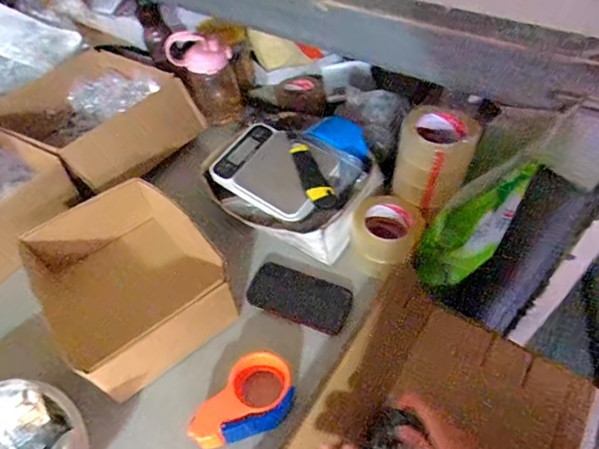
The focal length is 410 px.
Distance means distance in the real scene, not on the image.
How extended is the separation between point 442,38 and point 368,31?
0.382 feet

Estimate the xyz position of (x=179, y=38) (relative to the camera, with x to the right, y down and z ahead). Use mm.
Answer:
(-260, -405, 897)

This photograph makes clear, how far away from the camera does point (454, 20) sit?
0.542m

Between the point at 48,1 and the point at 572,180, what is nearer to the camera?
the point at 572,180

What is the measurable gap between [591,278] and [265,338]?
507mm

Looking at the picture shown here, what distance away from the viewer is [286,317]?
0.641m

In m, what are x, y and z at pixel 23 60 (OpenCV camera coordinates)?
(-0.674, -0.401, 1.007)

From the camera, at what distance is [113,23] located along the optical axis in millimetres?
1094

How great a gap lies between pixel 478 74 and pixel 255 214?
0.403 metres

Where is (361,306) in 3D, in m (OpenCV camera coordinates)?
(0.097, 0.128, 0.644)

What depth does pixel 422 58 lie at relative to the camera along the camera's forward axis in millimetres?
616

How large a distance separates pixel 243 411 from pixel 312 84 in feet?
2.757

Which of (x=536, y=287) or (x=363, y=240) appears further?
(x=536, y=287)

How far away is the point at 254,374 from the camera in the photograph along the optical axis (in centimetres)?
54.7

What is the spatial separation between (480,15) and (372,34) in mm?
169

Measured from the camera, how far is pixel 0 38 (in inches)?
39.49

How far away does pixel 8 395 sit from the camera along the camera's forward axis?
52.0cm

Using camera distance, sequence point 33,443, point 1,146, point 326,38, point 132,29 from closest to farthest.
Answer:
point 33,443 < point 326,38 < point 1,146 < point 132,29

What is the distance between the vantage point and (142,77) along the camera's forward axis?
100.2 centimetres

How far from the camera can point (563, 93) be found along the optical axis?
516 mm

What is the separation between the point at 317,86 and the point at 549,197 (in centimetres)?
66.7

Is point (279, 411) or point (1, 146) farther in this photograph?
point (1, 146)

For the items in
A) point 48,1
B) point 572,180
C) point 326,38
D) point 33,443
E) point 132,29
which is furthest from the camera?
point 48,1
